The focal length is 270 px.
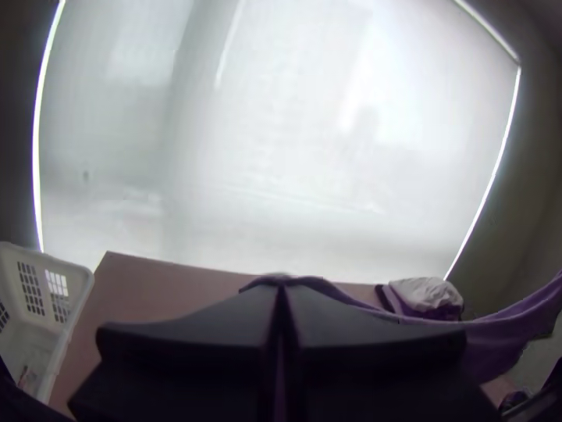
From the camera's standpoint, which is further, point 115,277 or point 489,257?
point 489,257

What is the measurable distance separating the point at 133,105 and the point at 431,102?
1.005m

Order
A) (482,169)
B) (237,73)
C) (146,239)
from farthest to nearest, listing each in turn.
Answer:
(482,169) → (146,239) → (237,73)

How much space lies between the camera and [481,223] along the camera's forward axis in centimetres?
109.3

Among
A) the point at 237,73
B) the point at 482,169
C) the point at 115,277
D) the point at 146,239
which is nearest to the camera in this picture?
the point at 115,277

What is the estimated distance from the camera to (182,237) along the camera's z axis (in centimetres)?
84.1

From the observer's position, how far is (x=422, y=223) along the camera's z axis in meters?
1.024

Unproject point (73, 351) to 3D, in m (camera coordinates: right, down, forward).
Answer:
(-0.407, 0.273, 0.356)

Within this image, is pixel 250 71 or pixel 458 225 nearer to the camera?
pixel 250 71

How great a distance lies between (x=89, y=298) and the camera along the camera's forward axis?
1.623ft

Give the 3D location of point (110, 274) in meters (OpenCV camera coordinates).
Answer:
(-0.451, 0.166, 0.595)

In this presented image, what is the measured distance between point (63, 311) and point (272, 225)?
73.9 cm

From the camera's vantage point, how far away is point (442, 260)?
1.143 meters

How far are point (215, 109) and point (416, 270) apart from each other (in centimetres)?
107.3

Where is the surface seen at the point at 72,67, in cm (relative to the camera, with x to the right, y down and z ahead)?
(-64.5, -44.9, 55.5)

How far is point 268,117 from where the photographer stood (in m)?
0.756

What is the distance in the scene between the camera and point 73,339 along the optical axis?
37.9 centimetres

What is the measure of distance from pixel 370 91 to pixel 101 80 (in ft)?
2.764

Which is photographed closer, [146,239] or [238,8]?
[238,8]

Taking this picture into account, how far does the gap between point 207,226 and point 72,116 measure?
584mm

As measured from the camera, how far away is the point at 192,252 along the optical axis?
867 mm

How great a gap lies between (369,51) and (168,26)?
0.620 m

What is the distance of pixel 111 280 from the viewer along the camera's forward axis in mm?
576
